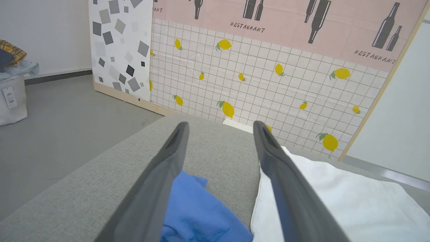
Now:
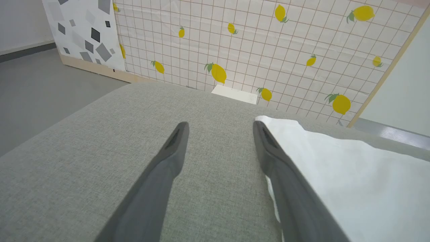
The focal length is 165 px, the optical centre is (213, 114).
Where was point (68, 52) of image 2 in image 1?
[102, 81]
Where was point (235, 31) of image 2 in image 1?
[244, 79]
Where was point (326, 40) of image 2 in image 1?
[314, 90]
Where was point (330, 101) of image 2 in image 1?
[320, 139]
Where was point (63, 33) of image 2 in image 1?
[102, 65]
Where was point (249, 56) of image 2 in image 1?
[254, 98]
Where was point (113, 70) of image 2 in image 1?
[139, 99]
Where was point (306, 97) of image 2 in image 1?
[300, 134]
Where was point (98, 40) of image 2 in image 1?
[131, 75]
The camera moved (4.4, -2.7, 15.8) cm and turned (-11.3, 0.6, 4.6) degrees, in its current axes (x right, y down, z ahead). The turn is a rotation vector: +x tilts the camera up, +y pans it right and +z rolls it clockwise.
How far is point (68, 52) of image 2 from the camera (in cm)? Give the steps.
In image 1: (102, 81)
Lens distortion: too large to triangulate
Depth by eye ≈ 110.2 cm
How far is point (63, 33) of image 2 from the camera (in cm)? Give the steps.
In image 1: (102, 65)
Lens distortion: too large to triangulate
Depth by eye ≈ 101.5 cm
